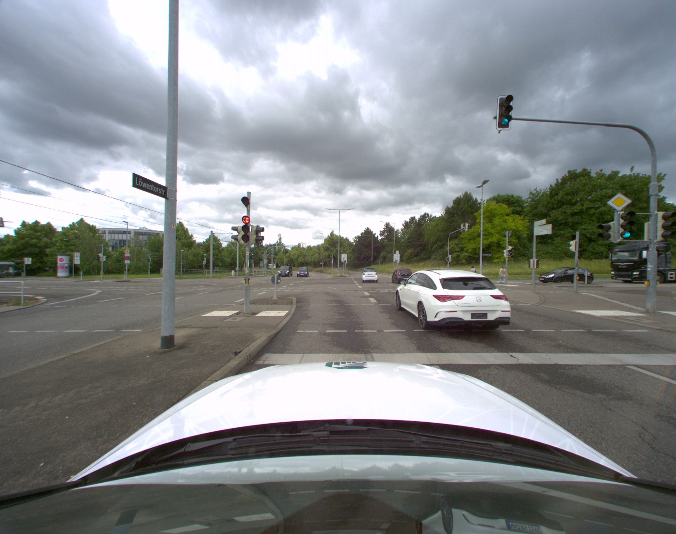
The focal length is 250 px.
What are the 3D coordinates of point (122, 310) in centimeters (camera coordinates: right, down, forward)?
(-793, 161, 909)

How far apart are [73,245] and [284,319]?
229 ft

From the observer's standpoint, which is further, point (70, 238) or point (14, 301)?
point (70, 238)

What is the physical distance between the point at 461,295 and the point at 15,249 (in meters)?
82.0

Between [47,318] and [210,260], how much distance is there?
65.7 m

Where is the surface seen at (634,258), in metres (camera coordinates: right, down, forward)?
(24.99, -0.58, 21.65)

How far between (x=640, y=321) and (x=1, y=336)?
15721 millimetres

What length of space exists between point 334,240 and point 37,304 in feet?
173

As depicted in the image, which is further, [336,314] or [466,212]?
[466,212]

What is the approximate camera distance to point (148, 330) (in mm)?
6116

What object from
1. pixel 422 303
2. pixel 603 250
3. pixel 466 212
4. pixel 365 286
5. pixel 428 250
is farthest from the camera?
pixel 428 250

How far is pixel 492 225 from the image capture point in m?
45.2

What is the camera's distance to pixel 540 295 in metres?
12.5

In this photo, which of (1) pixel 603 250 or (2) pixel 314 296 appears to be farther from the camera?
(1) pixel 603 250

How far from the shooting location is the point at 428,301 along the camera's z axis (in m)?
5.66

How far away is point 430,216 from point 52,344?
72.1m

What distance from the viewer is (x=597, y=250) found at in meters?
40.2

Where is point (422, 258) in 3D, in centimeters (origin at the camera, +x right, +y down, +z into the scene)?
(2134, -175, 6784)

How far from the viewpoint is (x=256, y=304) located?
1006 centimetres

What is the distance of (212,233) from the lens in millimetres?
70679

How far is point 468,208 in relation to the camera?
167ft

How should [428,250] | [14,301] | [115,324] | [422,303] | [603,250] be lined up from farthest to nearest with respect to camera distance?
1. [428,250]
2. [603,250]
3. [14,301]
4. [115,324]
5. [422,303]

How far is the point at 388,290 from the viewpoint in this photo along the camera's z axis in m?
16.3
